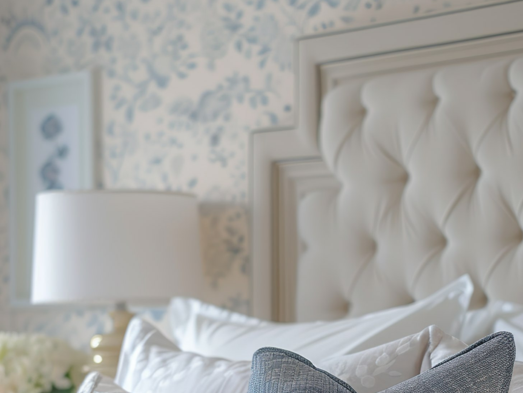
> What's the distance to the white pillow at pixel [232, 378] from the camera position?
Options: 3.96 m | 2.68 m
2.68 m
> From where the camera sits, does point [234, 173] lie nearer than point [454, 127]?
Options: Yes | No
No
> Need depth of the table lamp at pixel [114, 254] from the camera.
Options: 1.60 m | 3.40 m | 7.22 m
3.40 m
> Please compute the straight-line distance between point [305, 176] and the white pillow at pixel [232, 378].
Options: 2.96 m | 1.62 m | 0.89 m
0.89 m
